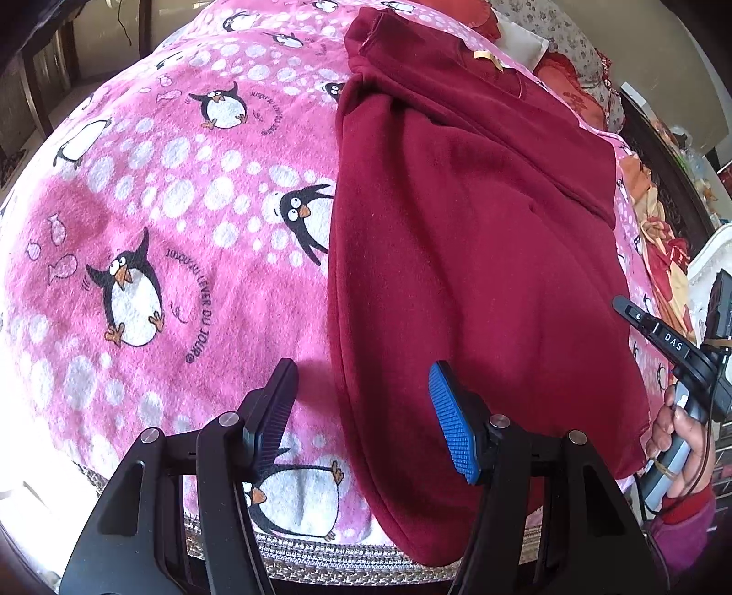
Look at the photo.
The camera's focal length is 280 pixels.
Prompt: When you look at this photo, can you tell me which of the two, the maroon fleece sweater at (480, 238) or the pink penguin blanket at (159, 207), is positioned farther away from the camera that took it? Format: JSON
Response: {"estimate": "maroon fleece sweater"}

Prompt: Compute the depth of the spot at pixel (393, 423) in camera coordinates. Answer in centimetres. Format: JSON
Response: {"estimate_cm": 12.1}

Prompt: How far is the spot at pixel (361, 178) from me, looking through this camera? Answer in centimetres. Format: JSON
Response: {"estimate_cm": 15.1}

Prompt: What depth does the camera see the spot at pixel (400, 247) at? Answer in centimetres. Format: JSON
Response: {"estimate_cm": 14.6}

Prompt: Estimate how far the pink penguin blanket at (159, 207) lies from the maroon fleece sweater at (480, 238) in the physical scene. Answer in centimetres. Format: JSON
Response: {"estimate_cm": 19.5}

